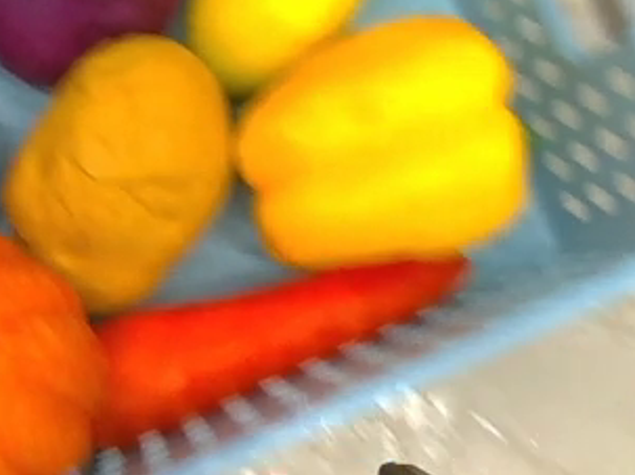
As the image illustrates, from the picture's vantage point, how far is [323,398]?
0.826 ft

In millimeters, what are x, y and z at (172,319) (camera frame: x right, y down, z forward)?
(-47, 26, 286)

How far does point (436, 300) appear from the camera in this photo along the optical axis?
32.5 cm

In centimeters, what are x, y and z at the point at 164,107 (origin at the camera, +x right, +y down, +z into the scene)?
(-4.5, -3.8, 26.4)

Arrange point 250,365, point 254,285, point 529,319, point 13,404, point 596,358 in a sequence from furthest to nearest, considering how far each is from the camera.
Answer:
point 596,358 → point 254,285 → point 250,365 → point 529,319 → point 13,404

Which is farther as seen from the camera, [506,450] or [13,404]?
[506,450]

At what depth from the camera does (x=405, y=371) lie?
0.824 ft

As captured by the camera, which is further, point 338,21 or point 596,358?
point 596,358

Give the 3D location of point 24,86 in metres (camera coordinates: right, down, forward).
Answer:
(-0.106, -0.055, 0.318)

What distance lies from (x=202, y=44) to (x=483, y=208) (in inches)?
4.00

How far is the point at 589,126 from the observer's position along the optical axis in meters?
0.310

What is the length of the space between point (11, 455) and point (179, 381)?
0.067 metres

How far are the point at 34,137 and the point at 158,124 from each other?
4.1 centimetres

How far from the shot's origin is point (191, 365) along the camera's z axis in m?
0.280

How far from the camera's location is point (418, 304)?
315 millimetres

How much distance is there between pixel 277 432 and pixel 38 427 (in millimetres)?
64

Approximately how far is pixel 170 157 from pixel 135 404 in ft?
0.253

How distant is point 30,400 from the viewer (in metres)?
0.227

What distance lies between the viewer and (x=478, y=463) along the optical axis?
340 millimetres

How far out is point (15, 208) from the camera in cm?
26.8

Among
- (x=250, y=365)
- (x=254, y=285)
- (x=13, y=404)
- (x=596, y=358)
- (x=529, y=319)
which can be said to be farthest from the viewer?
(x=596, y=358)

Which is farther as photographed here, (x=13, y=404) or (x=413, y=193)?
(x=413, y=193)

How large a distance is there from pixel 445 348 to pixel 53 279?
0.110 metres
